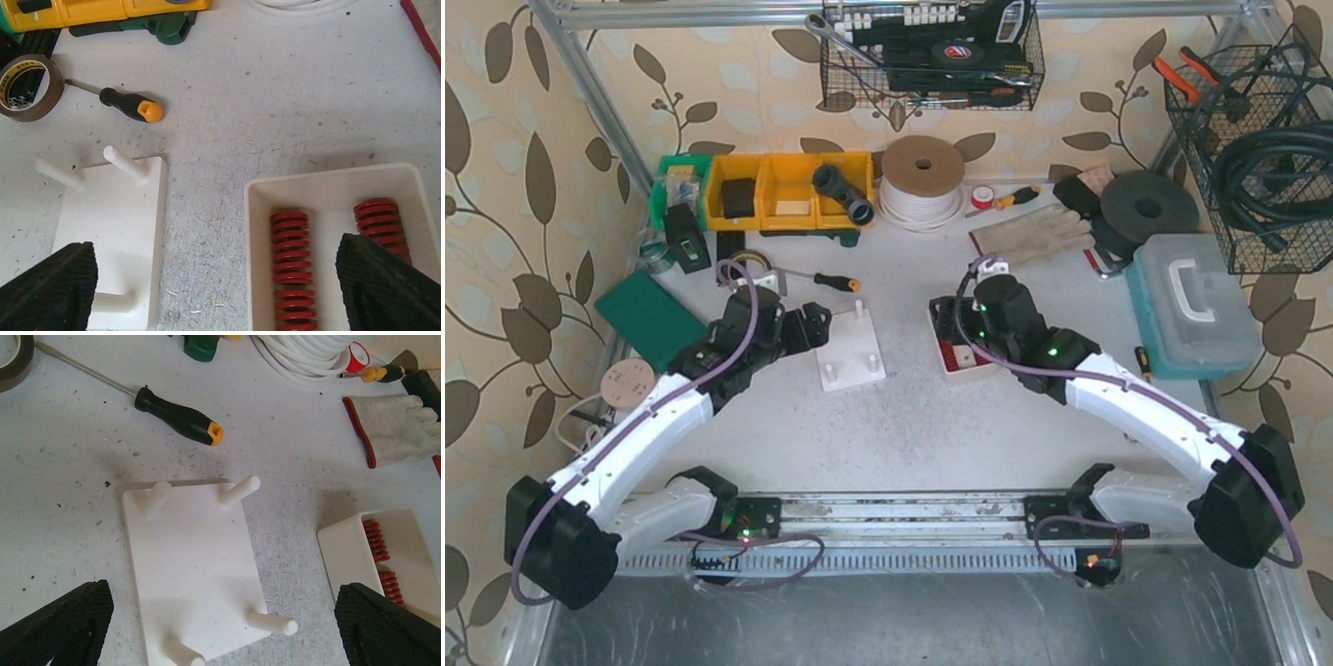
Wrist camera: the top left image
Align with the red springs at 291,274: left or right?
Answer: right
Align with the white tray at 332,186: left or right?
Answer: right
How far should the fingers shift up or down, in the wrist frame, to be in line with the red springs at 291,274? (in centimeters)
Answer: down: 11.3 cm
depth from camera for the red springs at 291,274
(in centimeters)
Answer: approx. 22.8 cm
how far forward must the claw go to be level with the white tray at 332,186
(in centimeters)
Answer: approx. 11.9 cm
